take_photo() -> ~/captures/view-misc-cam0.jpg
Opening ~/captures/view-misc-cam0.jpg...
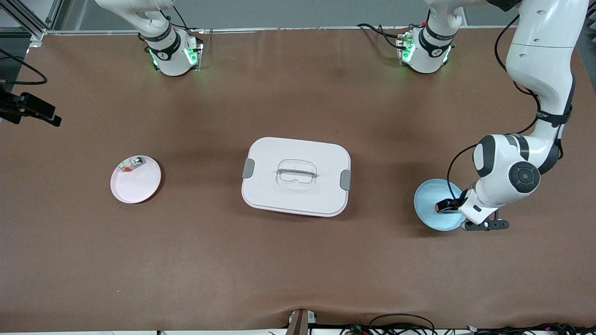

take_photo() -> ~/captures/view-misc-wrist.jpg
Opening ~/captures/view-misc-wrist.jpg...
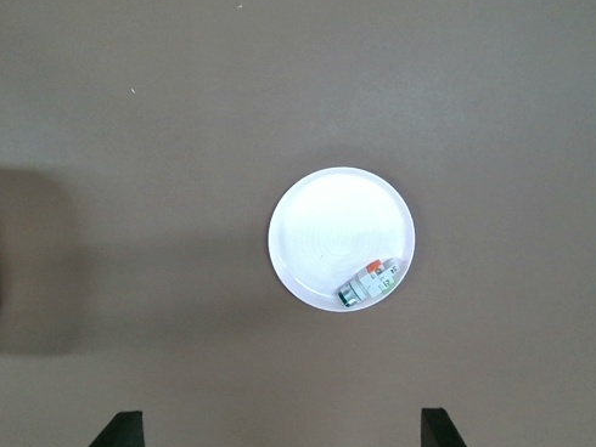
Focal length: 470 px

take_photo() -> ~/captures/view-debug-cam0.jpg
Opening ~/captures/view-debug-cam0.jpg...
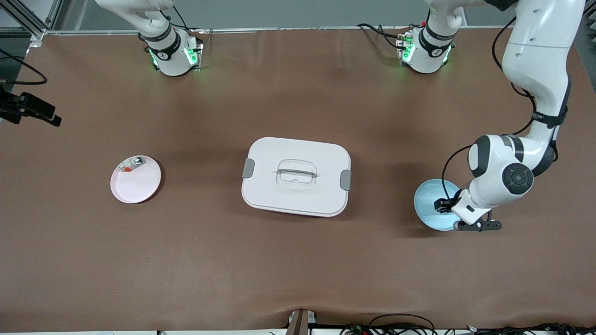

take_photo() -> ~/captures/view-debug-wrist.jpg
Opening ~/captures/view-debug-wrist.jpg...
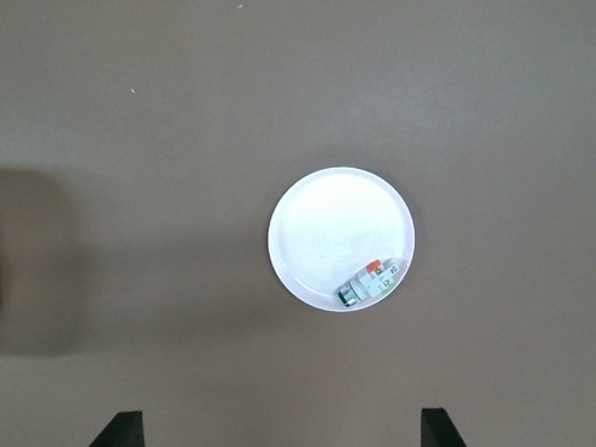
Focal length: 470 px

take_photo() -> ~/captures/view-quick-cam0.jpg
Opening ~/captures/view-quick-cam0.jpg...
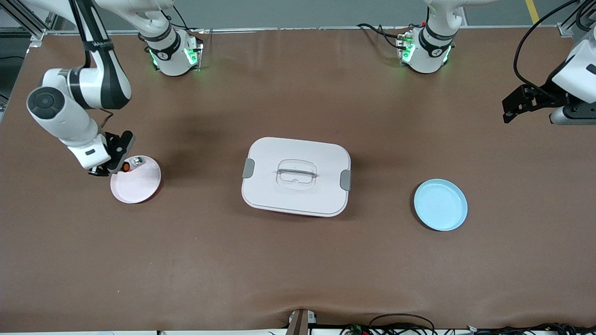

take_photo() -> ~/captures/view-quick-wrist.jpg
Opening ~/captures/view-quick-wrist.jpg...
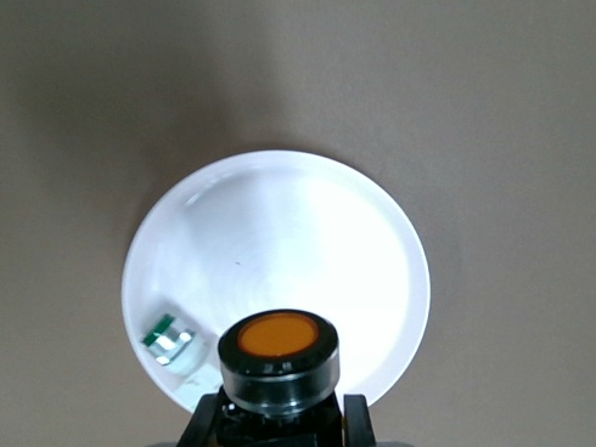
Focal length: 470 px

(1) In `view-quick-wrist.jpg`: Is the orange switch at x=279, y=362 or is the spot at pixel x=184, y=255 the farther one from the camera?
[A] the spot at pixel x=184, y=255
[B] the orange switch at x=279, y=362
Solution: A
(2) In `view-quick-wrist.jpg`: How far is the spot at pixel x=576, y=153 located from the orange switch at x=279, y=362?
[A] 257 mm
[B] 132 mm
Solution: A
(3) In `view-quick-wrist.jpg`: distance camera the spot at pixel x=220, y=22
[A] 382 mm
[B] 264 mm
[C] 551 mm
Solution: B
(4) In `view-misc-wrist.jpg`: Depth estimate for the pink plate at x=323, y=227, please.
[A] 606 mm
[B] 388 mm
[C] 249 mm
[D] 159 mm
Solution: A
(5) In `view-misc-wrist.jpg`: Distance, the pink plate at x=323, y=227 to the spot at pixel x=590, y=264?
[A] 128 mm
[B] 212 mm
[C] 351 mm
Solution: C
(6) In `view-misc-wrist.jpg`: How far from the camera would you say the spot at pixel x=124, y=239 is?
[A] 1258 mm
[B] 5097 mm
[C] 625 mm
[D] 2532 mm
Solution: C
